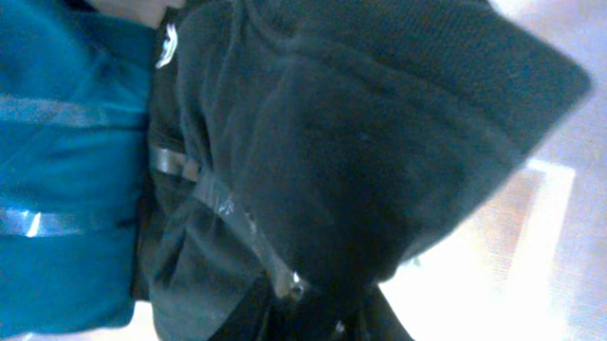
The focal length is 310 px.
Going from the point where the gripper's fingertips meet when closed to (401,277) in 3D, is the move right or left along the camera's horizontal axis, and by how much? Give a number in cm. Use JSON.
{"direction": "right", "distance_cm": 8.0}

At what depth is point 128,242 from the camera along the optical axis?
19.1 centimetres

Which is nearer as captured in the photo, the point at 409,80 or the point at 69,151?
the point at 409,80

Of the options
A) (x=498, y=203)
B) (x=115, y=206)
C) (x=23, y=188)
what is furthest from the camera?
(x=498, y=203)

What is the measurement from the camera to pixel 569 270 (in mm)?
244

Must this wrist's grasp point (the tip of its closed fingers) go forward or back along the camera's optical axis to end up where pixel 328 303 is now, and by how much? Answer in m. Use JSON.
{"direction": "back", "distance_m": 0.020}

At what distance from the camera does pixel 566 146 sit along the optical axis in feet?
0.757

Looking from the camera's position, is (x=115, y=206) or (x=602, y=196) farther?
(x=602, y=196)

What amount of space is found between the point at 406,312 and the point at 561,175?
160 mm

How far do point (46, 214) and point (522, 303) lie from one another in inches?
13.26

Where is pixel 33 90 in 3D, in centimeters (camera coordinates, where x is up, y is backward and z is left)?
(4.1, -15.7, 13.7)

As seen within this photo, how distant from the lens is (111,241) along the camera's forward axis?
0.600ft

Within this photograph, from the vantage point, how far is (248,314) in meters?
0.064

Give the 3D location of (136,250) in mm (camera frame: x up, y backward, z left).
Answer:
(-52, -196, 105)

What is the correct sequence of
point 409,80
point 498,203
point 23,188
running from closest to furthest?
point 409,80 → point 23,188 → point 498,203

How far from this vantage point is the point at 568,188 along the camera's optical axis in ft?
0.771

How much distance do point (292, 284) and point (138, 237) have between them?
15.5 cm

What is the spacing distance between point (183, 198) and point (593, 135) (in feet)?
0.968

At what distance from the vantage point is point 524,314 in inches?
9.80

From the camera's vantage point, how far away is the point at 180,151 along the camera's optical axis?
0.559ft

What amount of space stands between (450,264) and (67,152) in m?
0.270

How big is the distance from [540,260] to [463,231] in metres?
0.068

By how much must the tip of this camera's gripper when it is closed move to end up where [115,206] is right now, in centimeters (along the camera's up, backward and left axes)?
(1.2, -8.8, 11.0)

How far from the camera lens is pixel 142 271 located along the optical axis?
0.192m

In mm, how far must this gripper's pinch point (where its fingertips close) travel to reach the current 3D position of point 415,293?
188

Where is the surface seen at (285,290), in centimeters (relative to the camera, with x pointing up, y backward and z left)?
(-3.0, -7.6, 0.4)

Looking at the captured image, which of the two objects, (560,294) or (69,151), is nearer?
(69,151)
